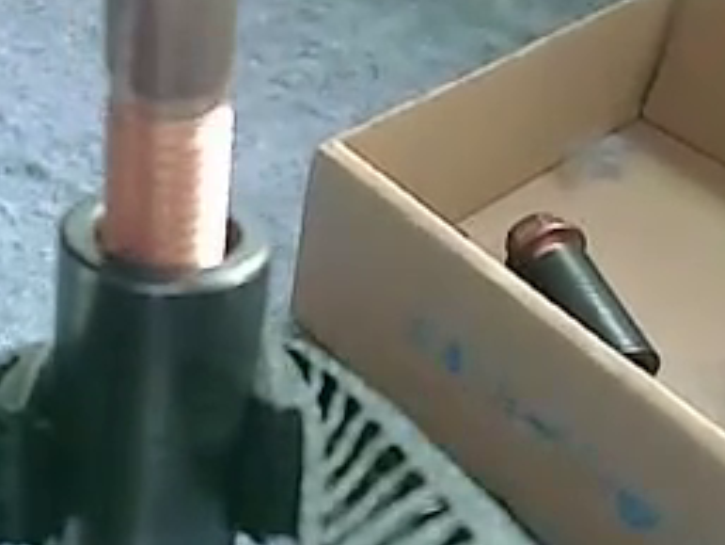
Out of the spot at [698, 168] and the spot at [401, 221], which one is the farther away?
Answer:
spot at [698, 168]
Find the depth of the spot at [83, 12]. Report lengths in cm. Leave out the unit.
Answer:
39.2
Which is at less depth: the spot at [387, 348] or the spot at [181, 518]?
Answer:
spot at [181, 518]
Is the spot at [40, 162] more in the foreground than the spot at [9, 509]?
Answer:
no
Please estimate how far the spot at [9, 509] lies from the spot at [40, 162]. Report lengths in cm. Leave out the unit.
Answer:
23.5
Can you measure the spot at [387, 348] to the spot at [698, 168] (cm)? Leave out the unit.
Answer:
13.1
